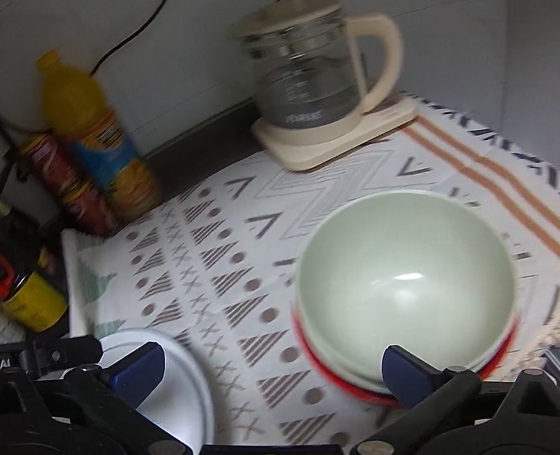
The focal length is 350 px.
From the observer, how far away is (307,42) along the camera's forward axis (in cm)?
36.7

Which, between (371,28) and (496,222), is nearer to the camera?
(496,222)

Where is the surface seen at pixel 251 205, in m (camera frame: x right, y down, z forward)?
(-0.035, -0.028, 0.449)

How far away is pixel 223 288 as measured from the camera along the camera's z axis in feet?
1.223

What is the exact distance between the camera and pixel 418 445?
0.056 m

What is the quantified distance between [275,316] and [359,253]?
11.1 centimetres

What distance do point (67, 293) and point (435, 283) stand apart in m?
0.397

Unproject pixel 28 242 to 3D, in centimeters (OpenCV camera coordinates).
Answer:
(-30.7, 1.2, 35.5)

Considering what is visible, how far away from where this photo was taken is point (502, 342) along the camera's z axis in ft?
0.537

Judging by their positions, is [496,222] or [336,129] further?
[336,129]

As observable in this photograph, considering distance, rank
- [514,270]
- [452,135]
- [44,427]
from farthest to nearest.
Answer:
[452,135] → [514,270] → [44,427]

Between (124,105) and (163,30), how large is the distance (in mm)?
128

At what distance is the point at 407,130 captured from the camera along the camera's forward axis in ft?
1.550

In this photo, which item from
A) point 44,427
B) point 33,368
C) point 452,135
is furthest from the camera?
point 452,135

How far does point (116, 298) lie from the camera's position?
40.9cm

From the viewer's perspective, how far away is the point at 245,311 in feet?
1.129

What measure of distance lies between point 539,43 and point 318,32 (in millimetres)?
760

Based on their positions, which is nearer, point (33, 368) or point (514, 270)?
point (33, 368)

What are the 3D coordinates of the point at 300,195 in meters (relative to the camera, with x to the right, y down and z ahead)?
(0.025, -0.040, 0.439)

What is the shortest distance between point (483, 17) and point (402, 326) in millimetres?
853

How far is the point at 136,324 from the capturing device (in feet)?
1.220

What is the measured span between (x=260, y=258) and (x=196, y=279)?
0.256 feet

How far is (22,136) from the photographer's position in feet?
1.306
